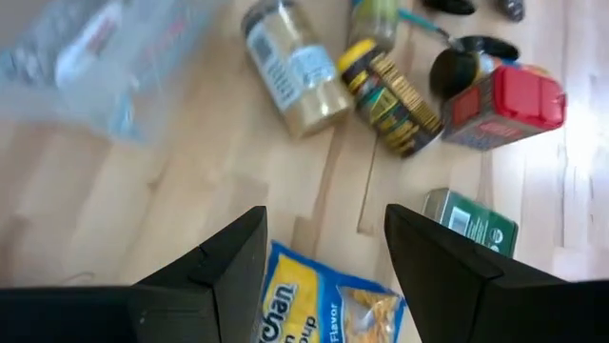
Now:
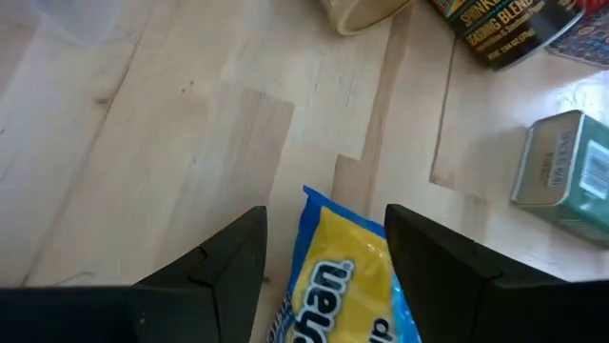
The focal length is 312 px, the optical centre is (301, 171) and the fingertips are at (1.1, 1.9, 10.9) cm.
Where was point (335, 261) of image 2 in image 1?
[287, 284]
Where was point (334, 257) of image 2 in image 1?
[286, 282]
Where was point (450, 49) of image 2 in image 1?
[373, 144]
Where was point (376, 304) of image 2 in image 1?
[309, 308]
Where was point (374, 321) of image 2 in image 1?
[307, 317]
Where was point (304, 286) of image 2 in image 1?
[270, 298]
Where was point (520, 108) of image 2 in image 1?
[421, 181]
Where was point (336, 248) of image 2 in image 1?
[288, 277]
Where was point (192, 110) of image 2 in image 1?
[205, 189]
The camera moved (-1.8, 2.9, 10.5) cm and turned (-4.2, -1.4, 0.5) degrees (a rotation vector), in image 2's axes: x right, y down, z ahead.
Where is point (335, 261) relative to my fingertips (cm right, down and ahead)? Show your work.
Match in image 1: (287, 284)
Lens distortion: small
Corrected for the turn = (287, 284) rotated by (4.2, 1.4, -0.5) degrees = (296, 259)
Disparity in x = 296 - 335 = -39 px
Pixels from centre = 296 - 301 = -5 px
Depth = (focal length * move right - pixels from centre * move ahead) / disparity = (312 * (-1.8) - (-5) * 10.5) / (-39) = (-561.6 - (-52.5)) / (-39) = -509.1 / (-39) = 13.1 cm
Right of the camera = (x - centre x) * depth / focal length = (335 - 301) * 13.1 / 312 = 1.4 cm
Down from the camera = (y - centre y) * depth / focal length = (261 - 171) * 13.1 / 312 = 3.8 cm
From the fingertips = (right, down, depth) - fingertips = (1.4, 3.8, 13.1) - (1.1, 1.9, 10.9) = (0.3, 1.9, 2.2) cm
Between the fingers? no
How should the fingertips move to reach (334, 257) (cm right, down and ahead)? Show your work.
Match in image 1: (286, 282)
Lens distortion: small
Corrected for the turn = (286, 282) rotated by (4.2, 1.4, -0.5) degrees = (295, 257)
Disparity in x = 295 - 334 = -39 px
Pixels from centre = 295 - 301 = -6 px
Depth = (focal length * move right - pixels from centre * move ahead) / disparity = (312 * (-1.8) - (-6) * 10.5) / (-39) = (-561.6 - (-63)) / (-39) = -498.6 / (-39) = 12.8 cm
Right of the camera = (x - centre x) * depth / focal length = (334 - 301) * 12.8 / 312 = 1.4 cm
Down from the camera = (y - centre y) * depth / focal length = (257 - 171) * 12.8 / 312 = 3.5 cm
From the fingertips = (right, down, depth) - fingertips = (1.4, 3.5, 12.8) - (1.1, 1.9, 10.9) = (0.3, 1.6, 1.9) cm
Between the fingers? no
